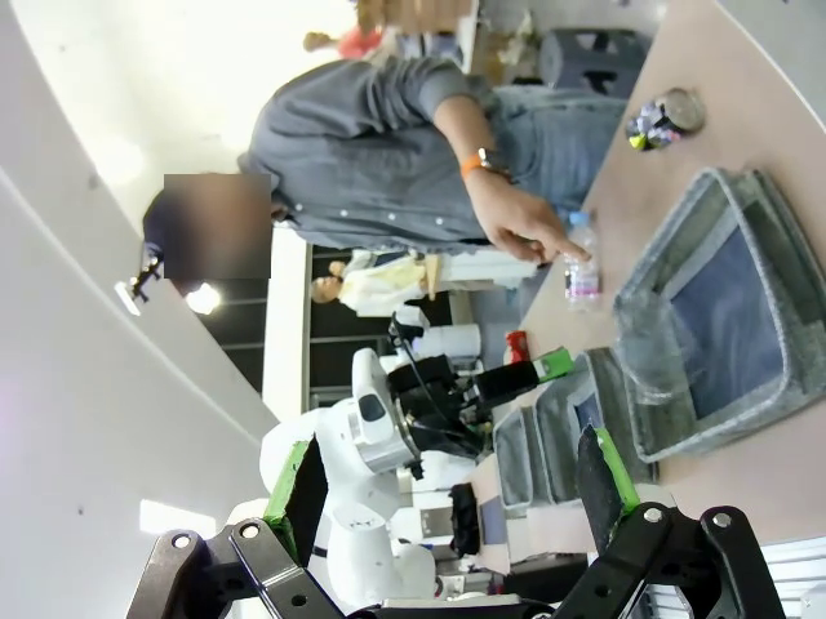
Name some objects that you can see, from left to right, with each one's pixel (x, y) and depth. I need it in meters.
- red can: [516, 342], 1.200 m
- gray fabric storage bin: [523, 476], 1.192 m
- clear plastic bottle: [582, 279], 0.758 m
- gray fabric storage bin: [594, 393], 0.800 m
- clear plastic bag: [654, 348], 0.554 m
- metal drink can: [676, 114], 0.436 m
- gray fabric storage bin: [719, 320], 0.449 m

